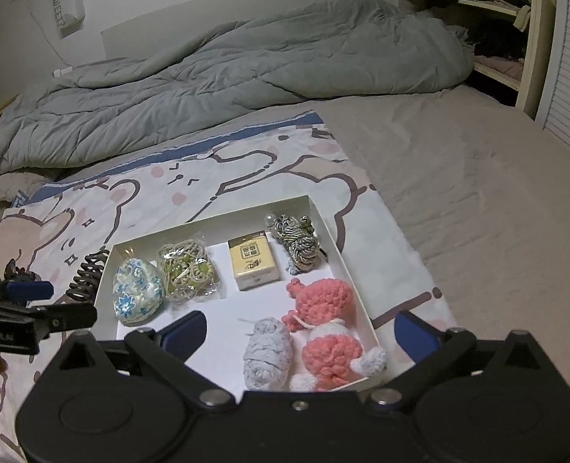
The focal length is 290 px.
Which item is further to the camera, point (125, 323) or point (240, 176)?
point (240, 176)

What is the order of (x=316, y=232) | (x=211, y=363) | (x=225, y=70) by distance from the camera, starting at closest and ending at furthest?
(x=211, y=363) < (x=316, y=232) < (x=225, y=70)

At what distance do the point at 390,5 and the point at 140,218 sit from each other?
127.1 cm

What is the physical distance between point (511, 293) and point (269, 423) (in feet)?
1.339

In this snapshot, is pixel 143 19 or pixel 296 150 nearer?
pixel 296 150

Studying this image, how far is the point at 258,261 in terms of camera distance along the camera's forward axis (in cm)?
36.2

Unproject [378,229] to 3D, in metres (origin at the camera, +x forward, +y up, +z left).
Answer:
(0.394, 0.003, -0.131)

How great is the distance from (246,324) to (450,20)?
55.40 inches

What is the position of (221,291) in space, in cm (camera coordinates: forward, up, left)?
(36.7, -7.7, 8.3)

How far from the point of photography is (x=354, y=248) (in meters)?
0.387

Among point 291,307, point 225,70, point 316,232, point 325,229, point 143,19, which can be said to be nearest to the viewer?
point 291,307

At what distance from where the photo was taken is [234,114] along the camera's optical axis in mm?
796

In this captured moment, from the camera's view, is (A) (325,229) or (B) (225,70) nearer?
(A) (325,229)

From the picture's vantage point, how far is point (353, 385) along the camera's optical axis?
0.710ft

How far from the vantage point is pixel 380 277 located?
0.340m

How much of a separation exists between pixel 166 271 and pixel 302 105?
656 millimetres

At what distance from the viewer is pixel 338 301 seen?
27.9 cm

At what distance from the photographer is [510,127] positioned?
0.606 meters

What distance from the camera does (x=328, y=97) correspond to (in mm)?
829

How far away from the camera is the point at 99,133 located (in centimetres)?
72.8

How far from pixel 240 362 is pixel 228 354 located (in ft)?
0.060

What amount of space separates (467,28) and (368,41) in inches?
22.21

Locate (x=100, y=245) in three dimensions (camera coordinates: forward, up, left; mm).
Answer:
(469, -23, 347)
